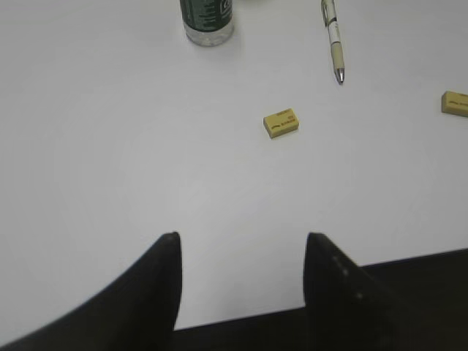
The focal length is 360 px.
Prompt: How wide should I open the fingers to get around the yellow eraser at pixel (283, 122)? (in centimeters) Digits only.
Response: 2.2

Prompt: How long is the yellow eraser at pixel (283, 122) in reality? (in centimeters) Digits only.
Response: 3.4

Prompt: Report the depth value at the pen at pixel (337, 56). (in centimeters) Digits only.
Response: 41.3

